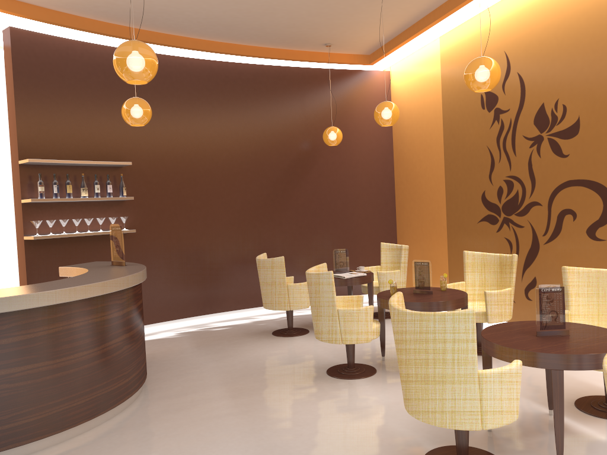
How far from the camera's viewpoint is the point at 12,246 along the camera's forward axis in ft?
21.9

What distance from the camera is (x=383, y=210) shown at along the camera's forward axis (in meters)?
8.79

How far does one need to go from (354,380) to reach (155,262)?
11.8 ft

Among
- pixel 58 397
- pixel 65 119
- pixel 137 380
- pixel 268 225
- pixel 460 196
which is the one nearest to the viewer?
pixel 58 397

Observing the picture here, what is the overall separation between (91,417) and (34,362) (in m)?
0.65

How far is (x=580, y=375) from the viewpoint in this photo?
15.1ft

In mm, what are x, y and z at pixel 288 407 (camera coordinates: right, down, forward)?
(-120, 1436, 4181)

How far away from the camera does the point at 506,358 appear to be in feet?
10.5

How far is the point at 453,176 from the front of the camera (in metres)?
7.20

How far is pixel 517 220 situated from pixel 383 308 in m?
2.02

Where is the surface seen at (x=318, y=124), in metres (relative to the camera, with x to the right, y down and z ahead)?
(0.23, -1.64, 8.39)

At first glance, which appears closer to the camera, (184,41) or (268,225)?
(184,41)

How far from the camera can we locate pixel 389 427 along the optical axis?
372 centimetres

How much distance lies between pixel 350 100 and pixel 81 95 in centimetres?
409

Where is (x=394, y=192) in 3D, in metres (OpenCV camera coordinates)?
(1.53, -0.59, 8.85)

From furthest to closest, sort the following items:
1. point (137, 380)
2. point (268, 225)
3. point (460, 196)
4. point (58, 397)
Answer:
point (268, 225) → point (460, 196) → point (137, 380) → point (58, 397)

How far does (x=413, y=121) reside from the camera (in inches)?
321

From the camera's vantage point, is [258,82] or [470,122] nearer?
[470,122]

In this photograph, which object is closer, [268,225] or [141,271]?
[141,271]

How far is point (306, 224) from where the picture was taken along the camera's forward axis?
329 inches

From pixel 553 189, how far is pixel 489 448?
315 centimetres

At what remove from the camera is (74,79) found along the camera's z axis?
256 inches

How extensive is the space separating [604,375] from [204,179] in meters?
6.45
